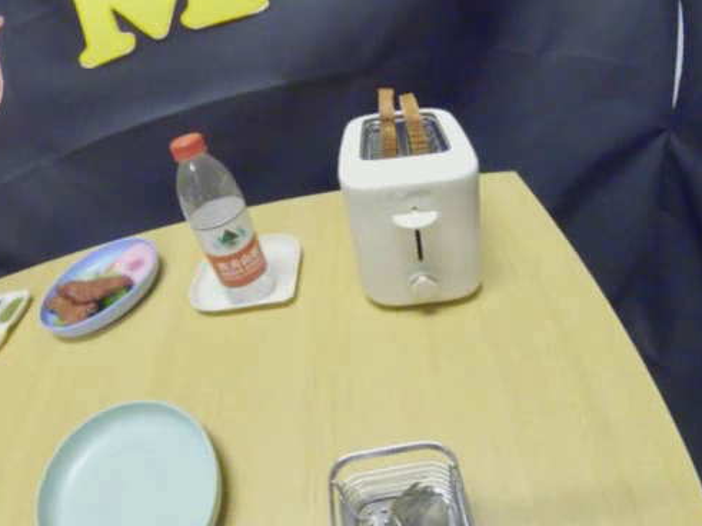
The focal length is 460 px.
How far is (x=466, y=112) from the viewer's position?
767 millimetres

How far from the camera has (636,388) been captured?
0.328 meters

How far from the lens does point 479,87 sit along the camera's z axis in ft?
2.430

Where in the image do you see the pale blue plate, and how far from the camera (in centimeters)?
(127, 496), 32.9 centimeters

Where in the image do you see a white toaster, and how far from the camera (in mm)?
[411, 210], 389 mm

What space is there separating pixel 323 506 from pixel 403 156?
14.45 inches

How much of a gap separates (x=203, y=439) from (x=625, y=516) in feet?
1.147

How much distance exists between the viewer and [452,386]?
1.240 feet

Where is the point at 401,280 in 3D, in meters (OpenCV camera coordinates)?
(0.047, 0.019, 0.440)

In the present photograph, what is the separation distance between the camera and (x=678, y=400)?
758 mm

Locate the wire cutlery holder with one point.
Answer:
(402, 518)

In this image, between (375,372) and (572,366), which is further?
(375,372)

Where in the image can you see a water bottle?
(219,220)

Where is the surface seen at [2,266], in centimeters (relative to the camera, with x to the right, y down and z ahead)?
(-81.9, -5.4, 85.5)

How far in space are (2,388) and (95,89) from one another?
609 millimetres

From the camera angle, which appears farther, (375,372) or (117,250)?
(117,250)

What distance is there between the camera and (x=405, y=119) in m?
0.423

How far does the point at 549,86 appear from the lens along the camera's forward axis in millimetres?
718

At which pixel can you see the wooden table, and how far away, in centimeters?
(574, 412), 32.5 centimeters

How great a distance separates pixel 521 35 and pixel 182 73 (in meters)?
0.578

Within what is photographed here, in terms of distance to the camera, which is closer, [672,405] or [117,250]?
[117,250]

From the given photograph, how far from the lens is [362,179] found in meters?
0.392
